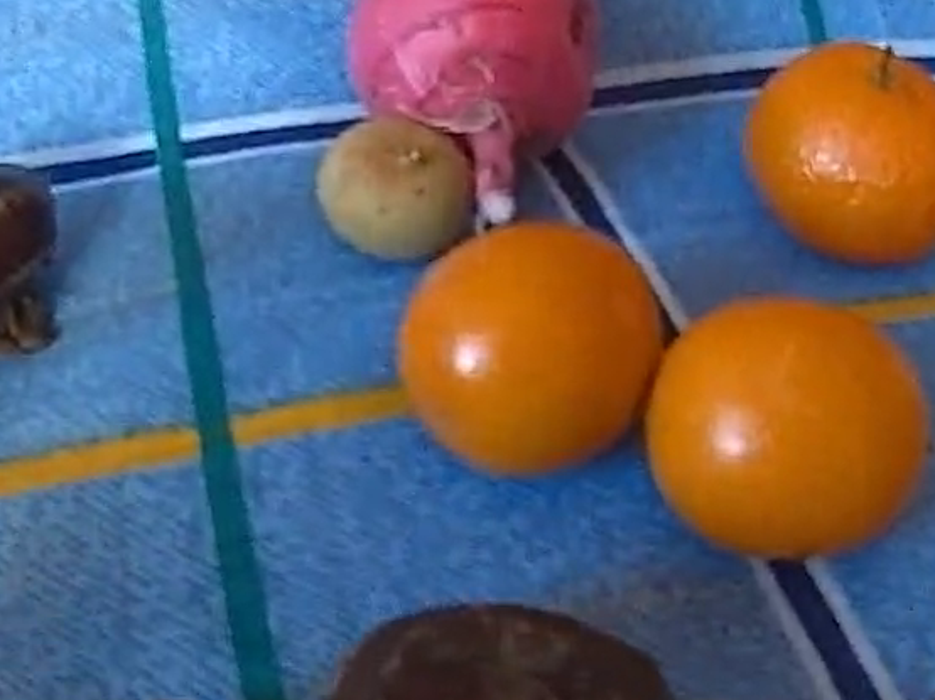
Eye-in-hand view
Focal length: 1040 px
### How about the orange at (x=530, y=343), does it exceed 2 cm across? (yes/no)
yes

